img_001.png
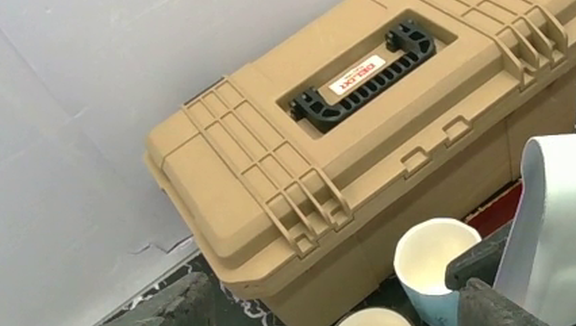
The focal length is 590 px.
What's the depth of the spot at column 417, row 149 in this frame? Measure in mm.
around 518 millimeters
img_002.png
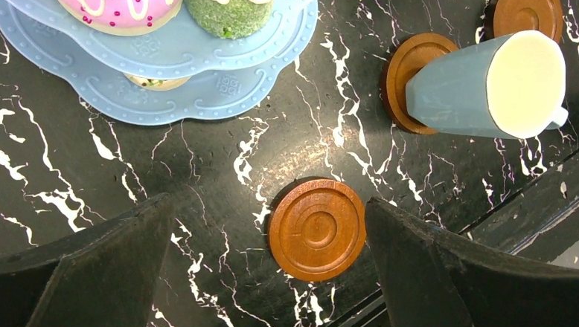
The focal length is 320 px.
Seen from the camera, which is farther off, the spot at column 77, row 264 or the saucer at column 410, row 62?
the saucer at column 410, row 62
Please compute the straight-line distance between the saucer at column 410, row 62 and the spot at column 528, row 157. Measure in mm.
around 225 millimeters
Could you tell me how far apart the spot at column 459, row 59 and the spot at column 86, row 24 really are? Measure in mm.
around 275 millimeters
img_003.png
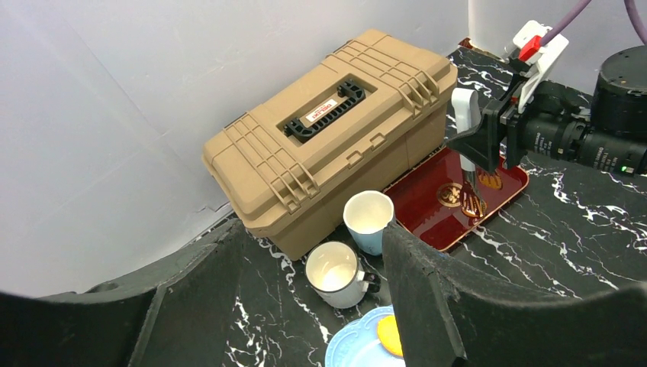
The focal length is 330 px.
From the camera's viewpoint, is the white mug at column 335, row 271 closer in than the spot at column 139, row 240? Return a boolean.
true
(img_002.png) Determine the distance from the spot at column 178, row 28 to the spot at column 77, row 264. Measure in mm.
around 156 millimeters
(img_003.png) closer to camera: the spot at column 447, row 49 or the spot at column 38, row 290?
the spot at column 38, row 290
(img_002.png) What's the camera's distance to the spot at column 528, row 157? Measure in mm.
around 433 millimeters
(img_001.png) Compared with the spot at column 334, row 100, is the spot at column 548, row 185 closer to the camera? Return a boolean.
true
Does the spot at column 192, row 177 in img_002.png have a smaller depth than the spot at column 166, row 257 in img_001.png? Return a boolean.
true
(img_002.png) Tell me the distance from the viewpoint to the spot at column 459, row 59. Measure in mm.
around 278 millimeters
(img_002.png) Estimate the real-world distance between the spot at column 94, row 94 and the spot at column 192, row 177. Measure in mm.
around 107 millimeters
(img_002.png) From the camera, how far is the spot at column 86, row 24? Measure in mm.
around 153 millimeters
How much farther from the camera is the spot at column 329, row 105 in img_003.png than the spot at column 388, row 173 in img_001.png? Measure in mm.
77 millimeters
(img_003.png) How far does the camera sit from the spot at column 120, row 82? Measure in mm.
around 542 millimeters
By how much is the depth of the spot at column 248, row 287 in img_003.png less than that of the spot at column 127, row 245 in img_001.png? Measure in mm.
116 millimeters
